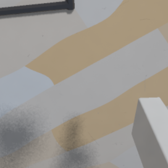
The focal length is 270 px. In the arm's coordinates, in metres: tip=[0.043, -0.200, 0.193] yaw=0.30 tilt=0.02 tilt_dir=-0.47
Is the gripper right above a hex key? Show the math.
Hex key: at (24, 8)
Spot straight below the gripper: (34, 16)
Gap right in the picture ≈ -0.006 m
Gap up in the picture ≈ 0.008 m
Picture right, in the arm's axes = (cos(yaw), sin(yaw)) = (cos(0.30), sin(0.30)) = (0.955, 0.296)
Picture up, in the arm's axes = (-sin(yaw), cos(yaw)) = (-0.296, 0.955)
Move = gap right * picture right + gap up * picture up = -0.006 * (0.955, 0.296) + 0.008 * (-0.296, 0.955) = (-0.008, 0.006) m
Goal = tip + move = (0.043, -0.200) + (-0.008, 0.006) = (0.035, -0.194) m
Distance to move = sqrt((-0.008)^2 + 0.006^2) = 0.010 m
Lined up (within 0.02 m)? 0.010 < 0.02, so yes
